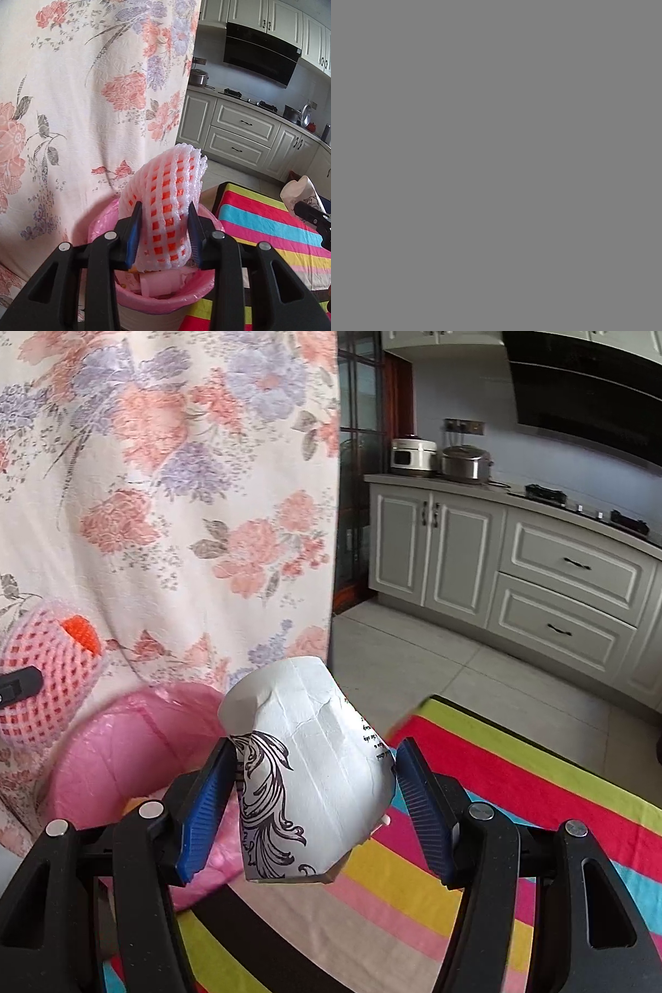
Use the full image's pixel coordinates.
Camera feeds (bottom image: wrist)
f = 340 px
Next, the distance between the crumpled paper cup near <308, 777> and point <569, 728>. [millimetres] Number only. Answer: 1515
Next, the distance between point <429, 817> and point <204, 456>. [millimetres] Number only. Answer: 413
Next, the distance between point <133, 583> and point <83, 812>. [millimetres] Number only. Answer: 262
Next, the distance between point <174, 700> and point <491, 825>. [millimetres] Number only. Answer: 382
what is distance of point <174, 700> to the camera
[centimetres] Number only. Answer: 37.5
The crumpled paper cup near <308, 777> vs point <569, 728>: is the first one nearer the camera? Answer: yep
